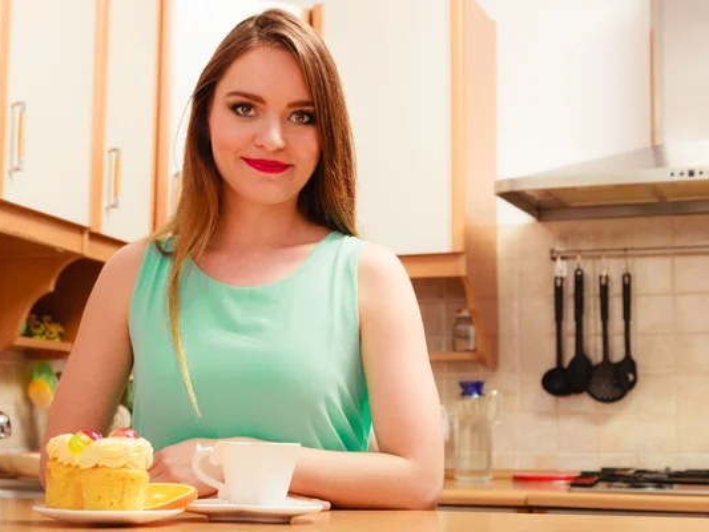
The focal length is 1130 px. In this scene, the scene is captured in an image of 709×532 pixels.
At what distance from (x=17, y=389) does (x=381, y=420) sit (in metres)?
1.98

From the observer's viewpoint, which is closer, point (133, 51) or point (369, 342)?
point (369, 342)

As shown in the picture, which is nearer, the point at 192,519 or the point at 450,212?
the point at 192,519

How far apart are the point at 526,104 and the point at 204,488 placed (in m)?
2.46

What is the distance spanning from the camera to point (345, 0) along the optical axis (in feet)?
10.7

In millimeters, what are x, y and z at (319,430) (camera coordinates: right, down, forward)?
(-39, 186, 1277)

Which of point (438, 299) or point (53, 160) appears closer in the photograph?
point (53, 160)

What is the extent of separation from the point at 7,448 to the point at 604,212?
179cm

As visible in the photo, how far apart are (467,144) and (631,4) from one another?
2.31 feet

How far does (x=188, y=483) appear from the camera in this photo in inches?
45.6

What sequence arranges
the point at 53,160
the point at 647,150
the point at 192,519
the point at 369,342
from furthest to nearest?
1. the point at 647,150
2. the point at 53,160
3. the point at 369,342
4. the point at 192,519

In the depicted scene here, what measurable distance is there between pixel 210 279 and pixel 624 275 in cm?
212

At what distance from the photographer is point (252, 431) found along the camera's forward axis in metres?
1.26

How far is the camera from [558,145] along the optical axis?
336 centimetres

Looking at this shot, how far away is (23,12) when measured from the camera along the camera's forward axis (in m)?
2.47

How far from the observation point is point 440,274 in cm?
308

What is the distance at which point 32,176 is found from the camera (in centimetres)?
247

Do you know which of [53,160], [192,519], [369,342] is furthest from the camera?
[53,160]

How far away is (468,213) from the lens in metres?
3.12

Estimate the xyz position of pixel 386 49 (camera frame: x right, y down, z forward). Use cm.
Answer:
(9, -62, 320)

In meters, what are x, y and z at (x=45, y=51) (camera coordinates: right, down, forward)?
(-0.70, -0.49, 2.55)

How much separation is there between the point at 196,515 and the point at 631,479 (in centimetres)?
194

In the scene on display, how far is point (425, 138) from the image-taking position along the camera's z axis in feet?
10.3
